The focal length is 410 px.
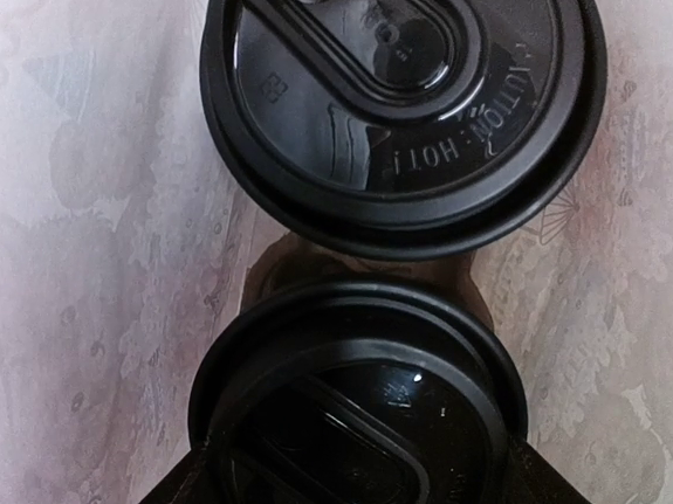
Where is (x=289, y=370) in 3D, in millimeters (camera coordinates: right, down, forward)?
(-9, 23, 79)

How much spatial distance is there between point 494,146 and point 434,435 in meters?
0.068

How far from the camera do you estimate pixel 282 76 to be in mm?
106

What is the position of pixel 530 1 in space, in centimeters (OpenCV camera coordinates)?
(4.9, -6.4, 8.4)

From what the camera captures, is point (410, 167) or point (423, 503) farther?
point (410, 167)

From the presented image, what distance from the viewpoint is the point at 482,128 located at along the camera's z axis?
94 mm

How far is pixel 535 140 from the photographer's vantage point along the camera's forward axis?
0.294ft

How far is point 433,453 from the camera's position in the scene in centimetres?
7.9

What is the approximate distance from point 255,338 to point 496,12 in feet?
0.326

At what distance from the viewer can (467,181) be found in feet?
0.316

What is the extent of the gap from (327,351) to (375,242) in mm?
36

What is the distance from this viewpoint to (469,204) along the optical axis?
9.6 centimetres

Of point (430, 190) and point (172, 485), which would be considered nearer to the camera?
point (172, 485)

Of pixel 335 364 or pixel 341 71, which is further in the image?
pixel 341 71

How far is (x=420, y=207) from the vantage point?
0.100 m

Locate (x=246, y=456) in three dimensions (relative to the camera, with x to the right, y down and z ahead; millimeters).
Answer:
(-20, 45, 82)

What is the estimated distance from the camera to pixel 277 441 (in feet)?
0.277

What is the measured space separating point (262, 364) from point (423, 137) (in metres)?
0.066

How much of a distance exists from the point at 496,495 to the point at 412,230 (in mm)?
69

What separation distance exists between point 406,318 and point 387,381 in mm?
14

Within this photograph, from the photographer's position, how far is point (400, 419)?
80 mm
